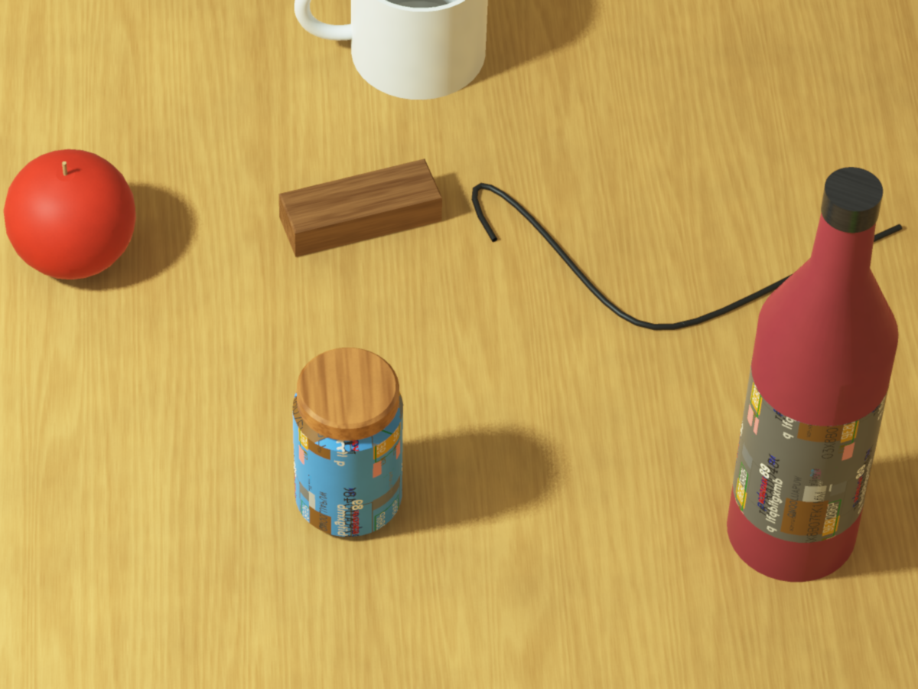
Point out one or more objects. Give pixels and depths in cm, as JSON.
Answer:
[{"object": "block", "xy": [360, 207], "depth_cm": 197.9}, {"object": "jar", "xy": [348, 442], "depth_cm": 178.3}]

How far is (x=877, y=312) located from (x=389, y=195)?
40.4 cm

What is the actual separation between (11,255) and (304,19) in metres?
0.248

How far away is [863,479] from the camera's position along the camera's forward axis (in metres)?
1.789

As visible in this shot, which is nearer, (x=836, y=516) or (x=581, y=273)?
(x=836, y=516)

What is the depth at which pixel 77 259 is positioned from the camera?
75.86 inches

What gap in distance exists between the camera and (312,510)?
6.037 feet

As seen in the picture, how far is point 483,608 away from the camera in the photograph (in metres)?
1.827

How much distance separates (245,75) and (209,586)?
40.0 cm

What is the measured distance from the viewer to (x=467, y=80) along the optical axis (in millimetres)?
2076

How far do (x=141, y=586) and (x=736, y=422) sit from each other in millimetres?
370

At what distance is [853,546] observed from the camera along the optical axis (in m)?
1.852

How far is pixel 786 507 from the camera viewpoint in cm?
178.8

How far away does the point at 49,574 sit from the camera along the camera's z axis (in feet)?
6.017

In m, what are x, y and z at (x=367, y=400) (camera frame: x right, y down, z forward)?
(-0.051, 0.031, 1.781)

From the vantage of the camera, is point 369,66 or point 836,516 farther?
point 369,66

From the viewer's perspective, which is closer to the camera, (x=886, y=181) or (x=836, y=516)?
(x=836, y=516)

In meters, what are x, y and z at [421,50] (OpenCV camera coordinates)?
(-0.024, -0.187, 2.034)
